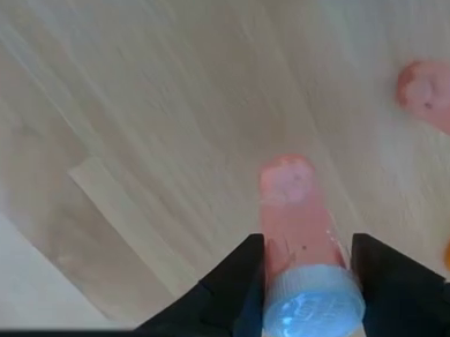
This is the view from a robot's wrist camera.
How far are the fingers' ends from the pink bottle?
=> 1.7 cm.
